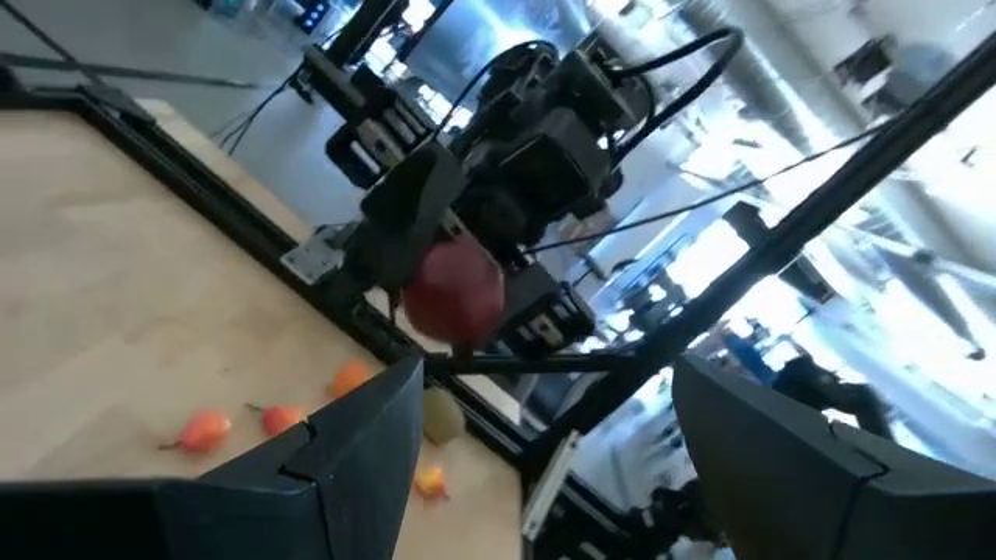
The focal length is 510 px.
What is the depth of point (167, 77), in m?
2.78
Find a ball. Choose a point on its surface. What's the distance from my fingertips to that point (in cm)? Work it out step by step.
Where the fingertips would meet: at (548, 373), depth ≈ 11.0 cm
Ball: at (455, 291), depth ≈ 21.7 cm
Forward = object depth − fingertip depth = 21.7 − 11.0 = 10.7 cm
Right of the fingertips ≈ -3.0 cm
Down from the fingertips ≈ -1.6 cm
Straight-line distance = √(forward² + right² + down²) = √(10.7² + (-3.0)² + (-1.6)²) = 11.2 cm
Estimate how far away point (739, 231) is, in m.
4.62
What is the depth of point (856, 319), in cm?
477.5
